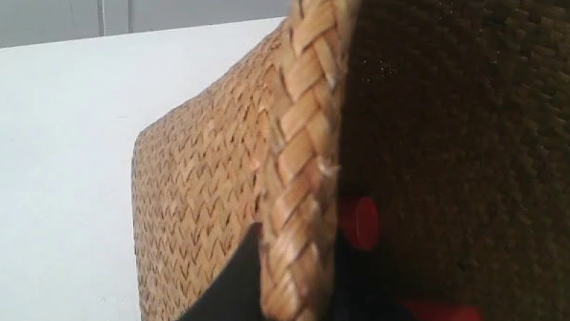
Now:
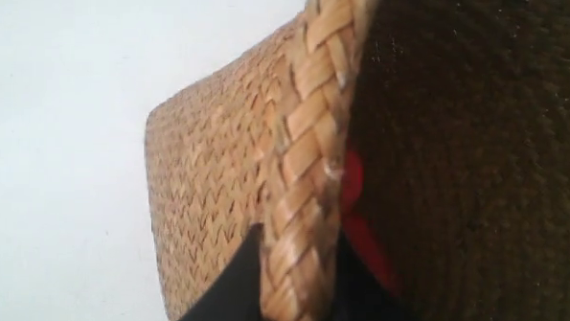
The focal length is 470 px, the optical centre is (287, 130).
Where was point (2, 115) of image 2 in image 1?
out of view
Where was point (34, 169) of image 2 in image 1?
[29, 230]
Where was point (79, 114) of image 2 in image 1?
[75, 171]
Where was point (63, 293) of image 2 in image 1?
out of view
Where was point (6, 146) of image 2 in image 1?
[2, 207]
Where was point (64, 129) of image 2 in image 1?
[60, 187]
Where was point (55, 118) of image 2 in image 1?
[50, 176]
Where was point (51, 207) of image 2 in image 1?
[46, 270]
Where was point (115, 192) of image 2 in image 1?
[110, 251]
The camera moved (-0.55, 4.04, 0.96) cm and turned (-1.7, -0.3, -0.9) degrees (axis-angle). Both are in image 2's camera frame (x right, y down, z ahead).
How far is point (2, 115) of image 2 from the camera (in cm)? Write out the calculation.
In image 1: out of view, so can't triangulate
Depth by eye ~ 46.3 cm
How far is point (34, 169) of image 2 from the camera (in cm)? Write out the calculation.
In image 1: (29, 230)
Lens distortion: small
With the camera's turn undone = (29, 230) rotated by (1.7, 0.3, 0.9) degrees = (32, 211)
Parallax in y = 211 - 169 = 42 px
Pixels from centre = 211 - 130 = 81 px
Depth = (focal length * move down - pixels from centre * move ahead) / parallax = (470 * 4.04 - 81 * 0.96) / 42 = (1898.8 - 77.76) / 42 = 1821.04 / 42 = 43.4 cm
